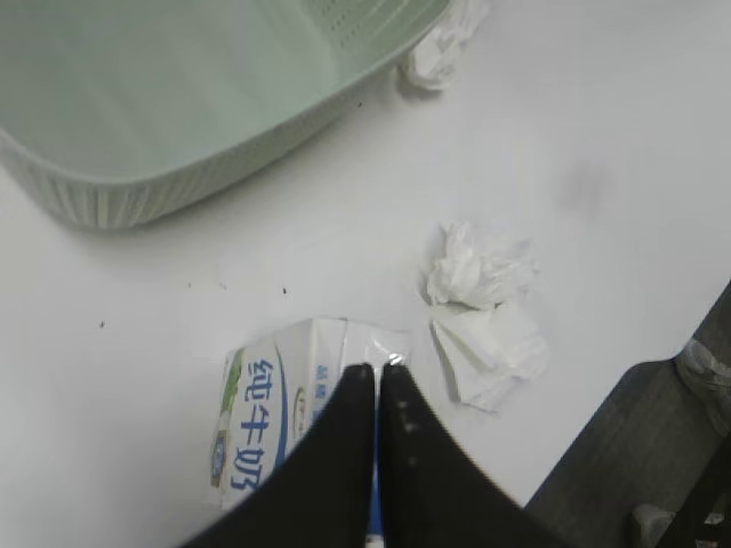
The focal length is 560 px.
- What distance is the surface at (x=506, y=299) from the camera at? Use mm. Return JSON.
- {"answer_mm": 336}
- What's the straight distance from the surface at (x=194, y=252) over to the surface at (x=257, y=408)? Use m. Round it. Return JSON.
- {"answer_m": 0.09}
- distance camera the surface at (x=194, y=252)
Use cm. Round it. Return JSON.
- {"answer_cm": 27}
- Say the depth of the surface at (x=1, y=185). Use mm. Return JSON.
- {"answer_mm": 239}
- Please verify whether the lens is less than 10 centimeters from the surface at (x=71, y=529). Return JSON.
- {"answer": false}
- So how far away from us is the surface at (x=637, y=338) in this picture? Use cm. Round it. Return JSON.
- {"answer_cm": 40}
